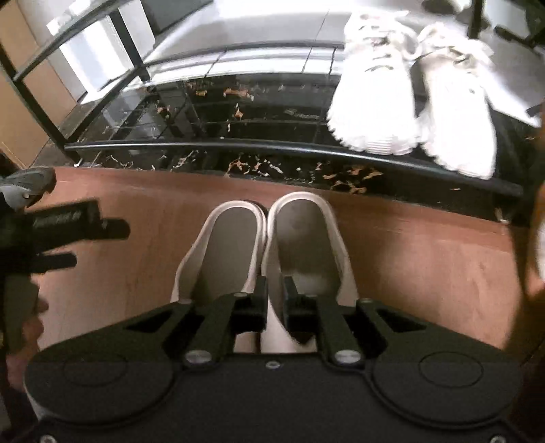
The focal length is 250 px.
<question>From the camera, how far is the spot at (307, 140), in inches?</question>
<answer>12.9</answer>
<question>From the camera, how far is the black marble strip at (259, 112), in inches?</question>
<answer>14.8</answer>
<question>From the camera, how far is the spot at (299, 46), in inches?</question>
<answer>15.6</answer>
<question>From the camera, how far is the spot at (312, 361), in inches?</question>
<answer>2.2</answer>
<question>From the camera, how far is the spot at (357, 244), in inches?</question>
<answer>9.7</answer>
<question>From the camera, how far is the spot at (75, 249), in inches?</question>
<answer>12.0</answer>
